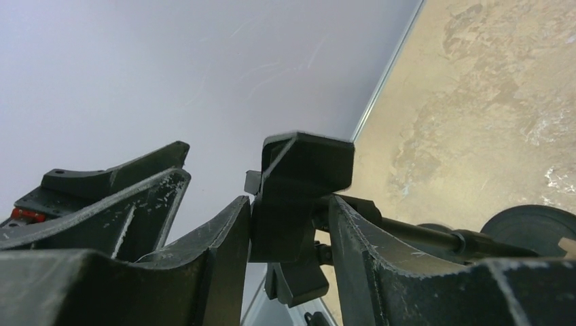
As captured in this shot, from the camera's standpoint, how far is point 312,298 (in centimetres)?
25.7

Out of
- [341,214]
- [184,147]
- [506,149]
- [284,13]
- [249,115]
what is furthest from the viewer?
[249,115]

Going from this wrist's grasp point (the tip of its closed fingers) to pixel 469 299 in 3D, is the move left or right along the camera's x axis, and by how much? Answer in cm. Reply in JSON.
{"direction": "right", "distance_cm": 2.6}

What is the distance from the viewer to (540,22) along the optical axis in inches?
13.55

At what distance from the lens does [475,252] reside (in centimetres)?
22.7

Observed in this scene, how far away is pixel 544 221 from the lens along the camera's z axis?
0.29 m

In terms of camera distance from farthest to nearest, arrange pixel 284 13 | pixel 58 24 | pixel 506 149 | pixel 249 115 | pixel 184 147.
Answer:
pixel 249 115 > pixel 284 13 > pixel 58 24 > pixel 506 149 > pixel 184 147

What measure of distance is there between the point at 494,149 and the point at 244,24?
0.41 meters

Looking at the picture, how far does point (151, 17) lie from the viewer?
0.43m

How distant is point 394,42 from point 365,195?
31.2 centimetres

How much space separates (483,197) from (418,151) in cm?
11.9

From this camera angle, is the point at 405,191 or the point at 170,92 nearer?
the point at 405,191

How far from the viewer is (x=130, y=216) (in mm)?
175

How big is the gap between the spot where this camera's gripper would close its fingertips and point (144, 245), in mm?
99

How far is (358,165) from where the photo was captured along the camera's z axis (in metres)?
0.55

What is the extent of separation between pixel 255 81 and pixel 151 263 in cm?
49.2

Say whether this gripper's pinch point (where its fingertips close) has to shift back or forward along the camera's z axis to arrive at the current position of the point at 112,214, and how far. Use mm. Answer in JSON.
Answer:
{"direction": "forward", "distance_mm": 23}

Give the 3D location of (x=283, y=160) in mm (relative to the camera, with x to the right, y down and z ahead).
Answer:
(-4, -3, 124)

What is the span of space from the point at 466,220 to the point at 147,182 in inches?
14.02

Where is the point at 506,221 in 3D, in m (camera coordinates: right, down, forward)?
(0.231, 0.059, 0.317)

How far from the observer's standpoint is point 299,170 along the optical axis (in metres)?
0.13

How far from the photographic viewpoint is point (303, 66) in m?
0.55

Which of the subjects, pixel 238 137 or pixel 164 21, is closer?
pixel 164 21

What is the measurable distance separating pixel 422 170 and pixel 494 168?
98mm

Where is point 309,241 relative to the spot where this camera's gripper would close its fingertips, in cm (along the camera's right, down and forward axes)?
(1.7, 4.3, 12.7)

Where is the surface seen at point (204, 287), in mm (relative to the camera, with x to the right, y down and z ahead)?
(-21, 29, 71)

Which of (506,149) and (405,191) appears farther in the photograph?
(405,191)
